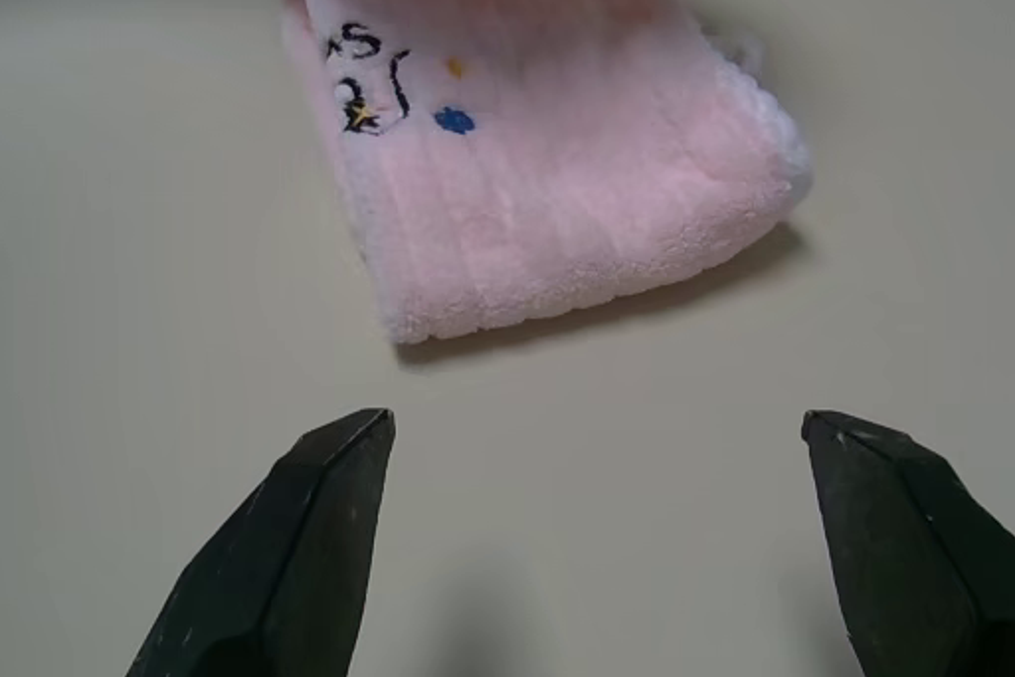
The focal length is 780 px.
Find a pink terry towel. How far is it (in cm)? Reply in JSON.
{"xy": [549, 149], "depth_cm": 22.4}
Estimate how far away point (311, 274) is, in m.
0.211
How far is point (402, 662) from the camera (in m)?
0.154
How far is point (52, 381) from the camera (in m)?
0.185
